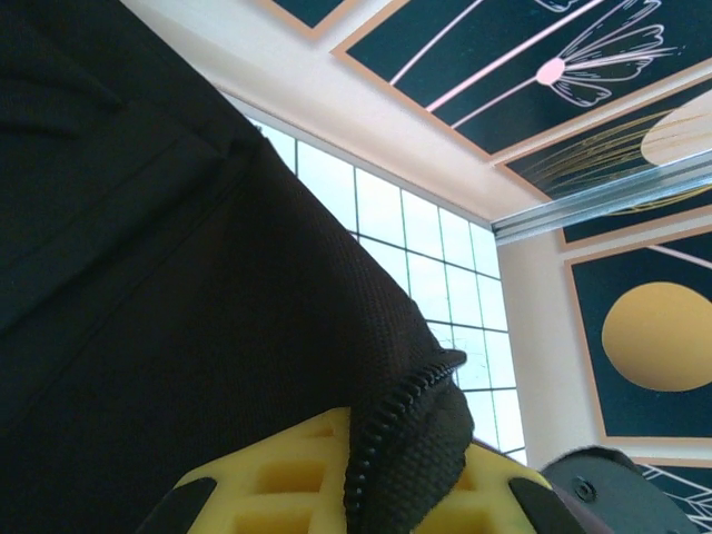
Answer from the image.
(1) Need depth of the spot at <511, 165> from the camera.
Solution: around 69.0 centimetres
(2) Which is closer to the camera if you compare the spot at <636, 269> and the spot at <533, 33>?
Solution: the spot at <533, 33>
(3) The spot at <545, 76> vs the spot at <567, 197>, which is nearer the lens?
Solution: the spot at <545, 76>
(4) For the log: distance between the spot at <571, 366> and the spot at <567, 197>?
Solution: around 31.4 centimetres
